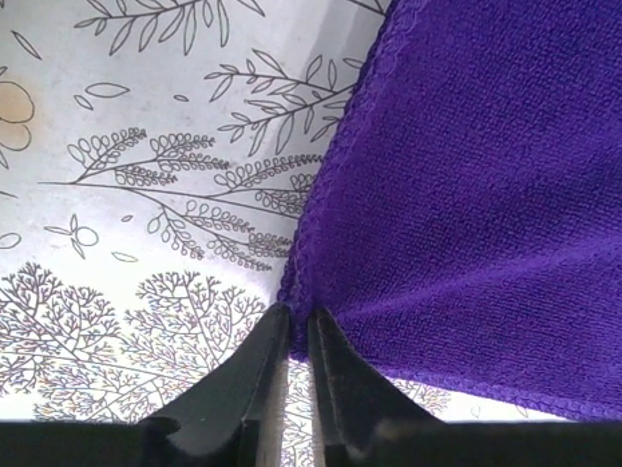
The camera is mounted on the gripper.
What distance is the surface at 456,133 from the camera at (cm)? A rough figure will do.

That's 14 cm.

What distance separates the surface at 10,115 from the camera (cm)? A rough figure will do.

Depth: 13 cm.

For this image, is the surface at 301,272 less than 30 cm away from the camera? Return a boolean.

True

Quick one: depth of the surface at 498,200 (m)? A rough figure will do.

The depth is 0.14 m.

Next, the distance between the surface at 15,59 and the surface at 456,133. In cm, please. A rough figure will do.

Around 10 cm, point to point.

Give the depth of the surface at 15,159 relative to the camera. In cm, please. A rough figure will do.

Approximately 13 cm.

